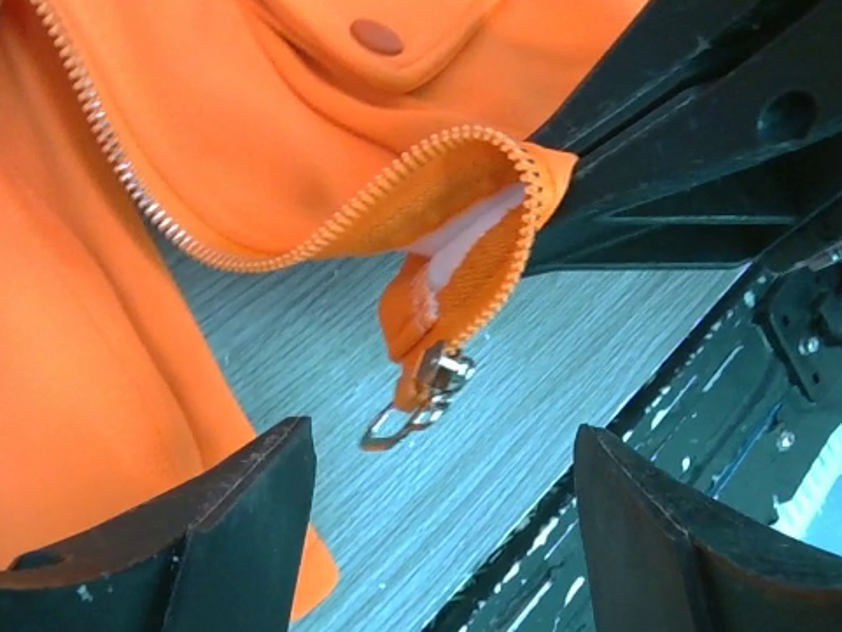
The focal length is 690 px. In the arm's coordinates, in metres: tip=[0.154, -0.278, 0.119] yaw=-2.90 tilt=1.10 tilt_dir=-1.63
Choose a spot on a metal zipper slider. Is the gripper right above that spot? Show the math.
Metal zipper slider: at (445, 370)
Where the gripper would land: (291, 441)
Gap right in the image ≈ -0.007 m, ignoring height (the point only appears right of the landing spot because of the viewpoint)
Gap up in the image ≈ 0.012 m
Image right, in the arm's axes = (cos(yaw), sin(yaw)) = (cos(-2.90), sin(-2.90)) = (-0.971, -0.239)
Image up, in the arm's axes = (-sin(yaw), cos(yaw)) = (0.239, -0.971)
Move = gap right × image right + gap up × image up = -0.007 × (-0.971, -0.239) + 0.012 × (0.239, -0.971) = (0.010, -0.010) m
Goal = tip + move = (0.154, -0.278) + (0.010, -0.010) = (0.164, -0.288) m
Distance to move = √(0.010² + (-0.010)²) = 0.014 m
Lined up (within 0.02 m)? 0.014 < 0.02, so yes
